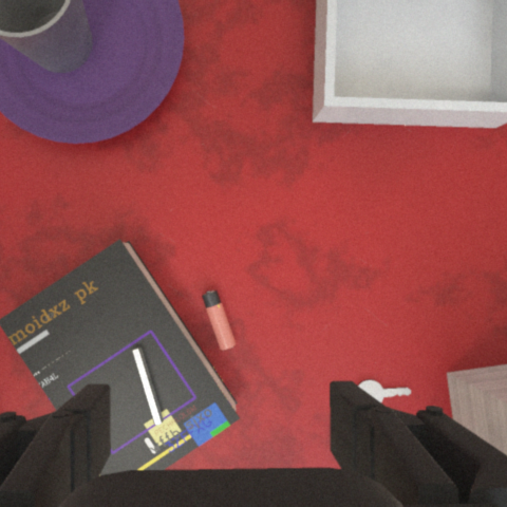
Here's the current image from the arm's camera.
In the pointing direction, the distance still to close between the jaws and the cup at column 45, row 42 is 14.4 cm.
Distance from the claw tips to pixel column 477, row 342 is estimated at 31.5 cm.
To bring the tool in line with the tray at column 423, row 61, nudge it right.
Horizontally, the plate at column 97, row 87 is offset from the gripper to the left.
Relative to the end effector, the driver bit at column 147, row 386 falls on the left.
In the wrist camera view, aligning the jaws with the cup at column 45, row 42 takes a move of 12.2 cm left and 21.2 cm up.
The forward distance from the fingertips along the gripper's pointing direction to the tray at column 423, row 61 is 21.0 cm.
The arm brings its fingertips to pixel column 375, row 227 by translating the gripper 14.2 cm right, 8.4 cm up and 21.3 cm forward.
